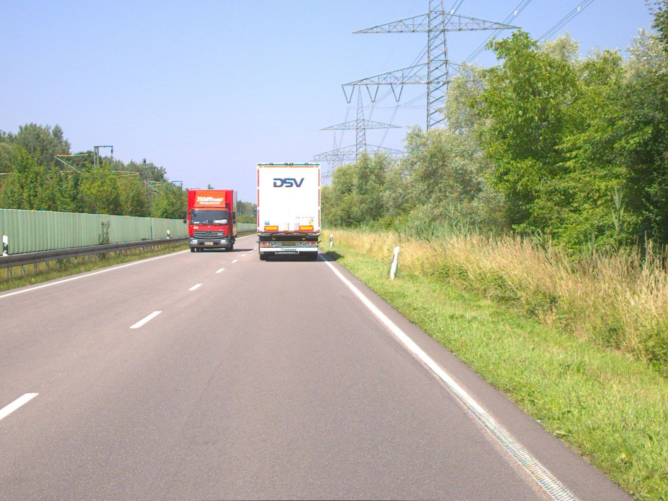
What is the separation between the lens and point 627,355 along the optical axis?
16.9 metres

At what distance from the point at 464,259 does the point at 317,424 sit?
2432cm

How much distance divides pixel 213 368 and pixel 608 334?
553cm

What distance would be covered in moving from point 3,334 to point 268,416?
9.61 metres

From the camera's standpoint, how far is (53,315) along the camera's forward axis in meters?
24.2

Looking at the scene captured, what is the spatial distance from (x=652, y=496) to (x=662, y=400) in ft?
15.0

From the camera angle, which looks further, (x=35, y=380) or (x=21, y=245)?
(x=21, y=245)

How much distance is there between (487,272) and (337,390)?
18210 mm

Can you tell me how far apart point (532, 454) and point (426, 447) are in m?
0.73

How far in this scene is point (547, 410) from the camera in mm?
11522

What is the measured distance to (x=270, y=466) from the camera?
9054 millimetres

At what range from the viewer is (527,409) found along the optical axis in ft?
39.5

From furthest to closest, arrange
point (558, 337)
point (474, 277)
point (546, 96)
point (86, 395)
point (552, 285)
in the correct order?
point (546, 96) → point (474, 277) → point (552, 285) → point (558, 337) → point (86, 395)

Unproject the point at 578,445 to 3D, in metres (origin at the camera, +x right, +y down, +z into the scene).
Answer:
(1.71, 1.35, 10.03)

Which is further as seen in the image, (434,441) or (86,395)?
(86,395)

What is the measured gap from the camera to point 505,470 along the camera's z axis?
29.5ft

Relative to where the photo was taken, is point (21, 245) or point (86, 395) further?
point (21, 245)

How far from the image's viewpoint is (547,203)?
3771cm

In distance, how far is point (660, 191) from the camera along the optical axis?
2640cm

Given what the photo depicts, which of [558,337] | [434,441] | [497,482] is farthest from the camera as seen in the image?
[558,337]

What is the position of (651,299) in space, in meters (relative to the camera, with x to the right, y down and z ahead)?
(3.94, 0.60, 17.83)

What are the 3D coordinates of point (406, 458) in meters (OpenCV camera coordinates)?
(0.48, 1.36, 9.46)

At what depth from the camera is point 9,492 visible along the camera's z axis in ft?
27.0
